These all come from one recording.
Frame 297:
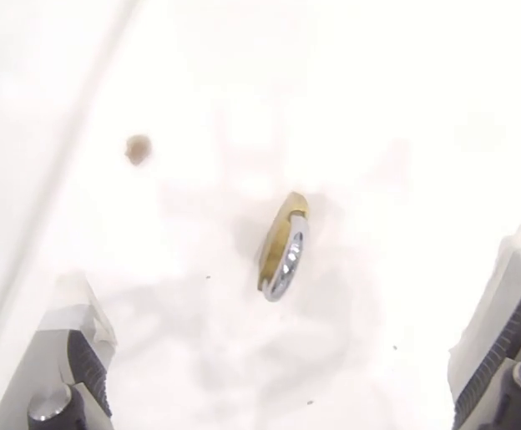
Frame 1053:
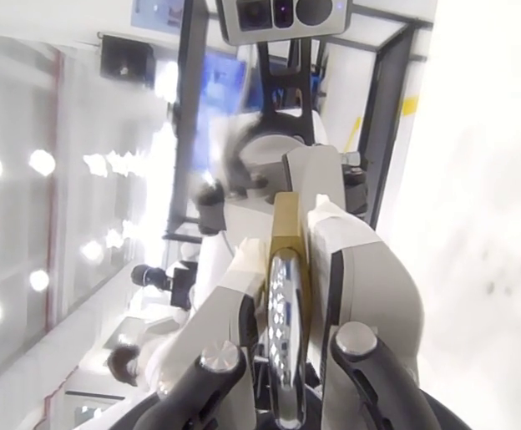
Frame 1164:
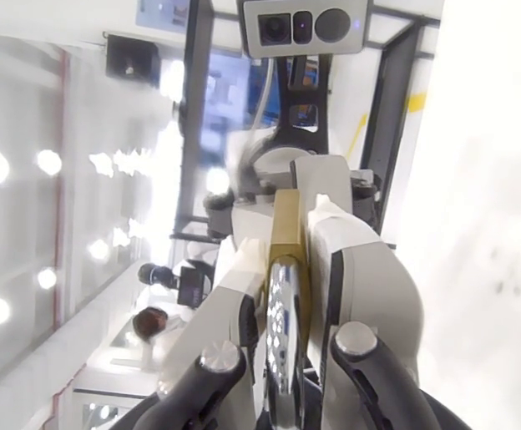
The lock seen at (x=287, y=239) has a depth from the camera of 0.117 m.
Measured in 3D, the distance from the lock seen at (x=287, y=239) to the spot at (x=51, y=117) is 5.729 m.
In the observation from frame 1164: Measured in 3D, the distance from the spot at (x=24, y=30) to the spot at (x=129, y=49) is 0.925 m.
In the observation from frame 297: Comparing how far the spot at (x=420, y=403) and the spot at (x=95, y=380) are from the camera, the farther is the spot at (x=420, y=403).
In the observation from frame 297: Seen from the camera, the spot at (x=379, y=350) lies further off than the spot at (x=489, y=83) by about 0.030 m.
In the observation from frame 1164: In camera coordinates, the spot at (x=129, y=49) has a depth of 4.413 m.
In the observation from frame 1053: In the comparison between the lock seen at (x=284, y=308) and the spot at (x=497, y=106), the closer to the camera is the lock seen at (x=284, y=308).
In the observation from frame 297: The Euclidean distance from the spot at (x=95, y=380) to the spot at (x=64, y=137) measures 0.142 m.
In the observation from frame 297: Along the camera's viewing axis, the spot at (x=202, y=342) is 0.223 m out.
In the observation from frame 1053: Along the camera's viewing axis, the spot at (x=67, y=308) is 5.661 m out.
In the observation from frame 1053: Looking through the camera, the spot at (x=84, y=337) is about 5.654 m away.
